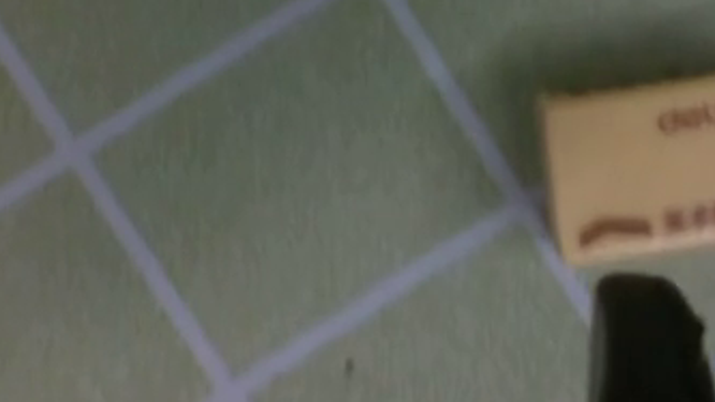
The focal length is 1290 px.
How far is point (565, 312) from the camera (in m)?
0.196
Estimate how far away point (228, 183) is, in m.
0.194
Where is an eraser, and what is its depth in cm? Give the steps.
Pixel: (670, 164)
Opposite edges: (664, 81), (686, 250)
Size in pixels = √((686 - 664)² + (250 - 81)²) = 170 px
True size ≈ 2.4 cm
Distance from the camera = focal length · true size / size in pixels = 1290 · 2.4 / 170 = 18.2 cm
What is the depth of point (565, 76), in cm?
19.4
